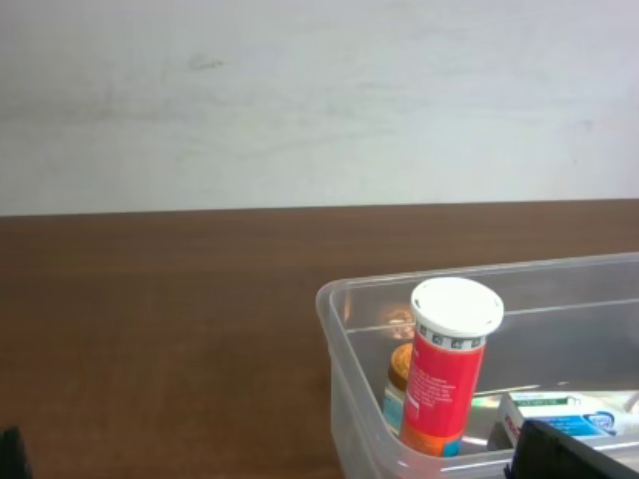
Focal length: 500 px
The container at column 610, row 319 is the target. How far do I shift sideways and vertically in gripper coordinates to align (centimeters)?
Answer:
right: 21.9 centimeters / down: 9.7 centimeters
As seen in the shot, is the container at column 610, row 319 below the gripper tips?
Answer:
no
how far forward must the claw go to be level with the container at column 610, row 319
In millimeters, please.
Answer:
208 millimeters
